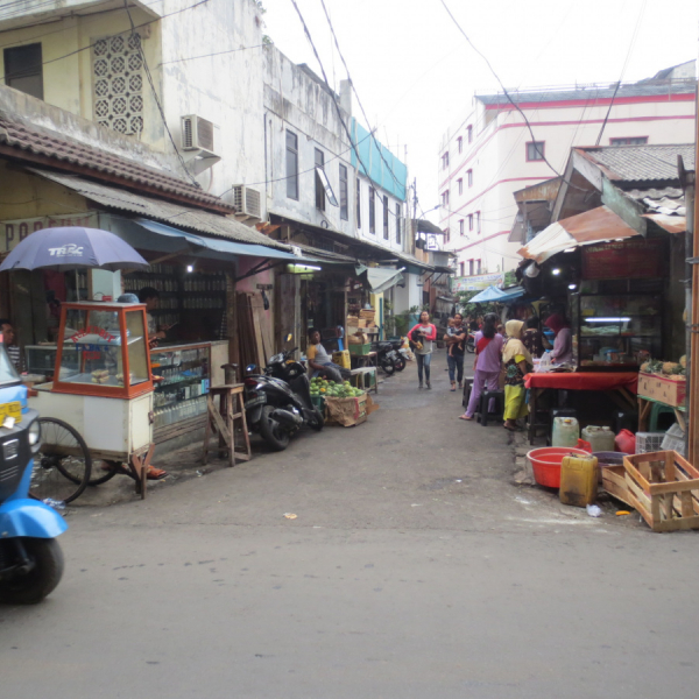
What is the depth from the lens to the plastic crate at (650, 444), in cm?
654.7
